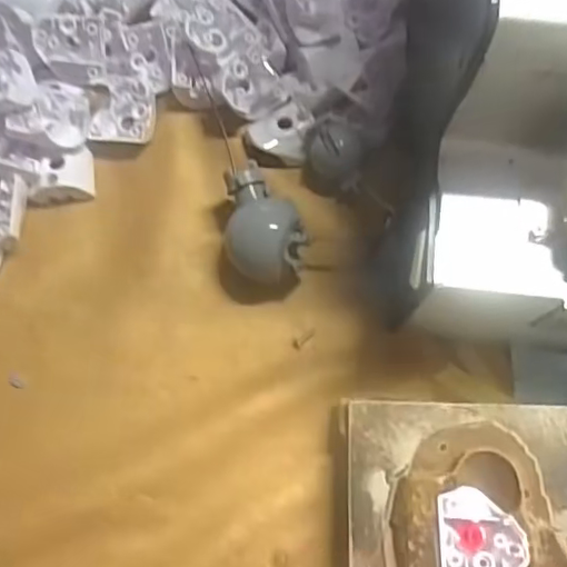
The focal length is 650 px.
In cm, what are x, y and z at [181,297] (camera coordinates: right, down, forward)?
(-4.8, 0.7, 30.1)

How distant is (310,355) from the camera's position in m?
0.292

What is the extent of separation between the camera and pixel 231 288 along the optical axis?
0.986 feet

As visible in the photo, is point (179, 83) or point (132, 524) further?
point (179, 83)

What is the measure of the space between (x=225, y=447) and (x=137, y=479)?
4.0 cm

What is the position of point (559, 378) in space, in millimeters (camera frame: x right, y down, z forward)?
(124, 43, 290)

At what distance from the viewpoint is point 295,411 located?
28.2 cm

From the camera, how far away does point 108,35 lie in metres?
0.329

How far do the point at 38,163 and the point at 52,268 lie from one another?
0.050 m

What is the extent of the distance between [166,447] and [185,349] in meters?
0.044

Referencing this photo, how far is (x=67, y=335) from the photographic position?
29.4 centimetres

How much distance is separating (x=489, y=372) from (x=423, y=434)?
5.1cm

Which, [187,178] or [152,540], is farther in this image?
[187,178]

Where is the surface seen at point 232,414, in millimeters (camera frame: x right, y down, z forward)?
(-22, 57, 282)

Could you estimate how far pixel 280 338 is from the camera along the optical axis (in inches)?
11.57

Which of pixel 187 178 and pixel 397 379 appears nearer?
pixel 397 379

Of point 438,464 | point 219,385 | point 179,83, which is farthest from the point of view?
point 179,83

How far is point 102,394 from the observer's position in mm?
286

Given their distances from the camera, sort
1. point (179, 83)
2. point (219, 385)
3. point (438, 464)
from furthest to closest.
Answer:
point (179, 83), point (219, 385), point (438, 464)

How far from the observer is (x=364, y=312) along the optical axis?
0.980 feet

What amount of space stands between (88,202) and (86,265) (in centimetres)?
3.3

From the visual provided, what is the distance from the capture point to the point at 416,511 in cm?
24.5

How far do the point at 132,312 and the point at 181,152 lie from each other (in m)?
0.088
